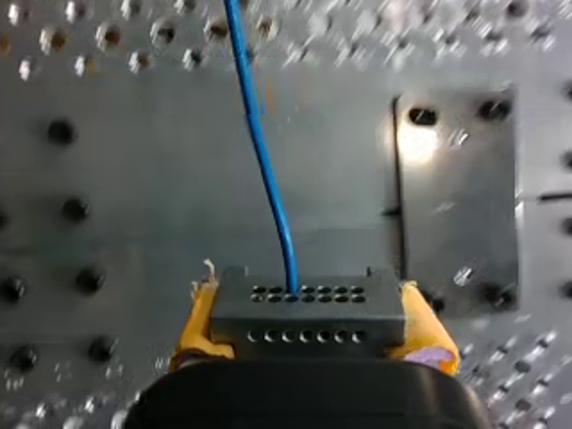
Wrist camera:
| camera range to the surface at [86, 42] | 8.0 in |
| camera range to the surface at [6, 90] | 8.0 in |
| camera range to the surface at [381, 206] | 8.9 in |
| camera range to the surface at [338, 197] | 8.8 in |
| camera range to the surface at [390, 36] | 8.5 in |
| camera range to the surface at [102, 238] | 8.5 in |
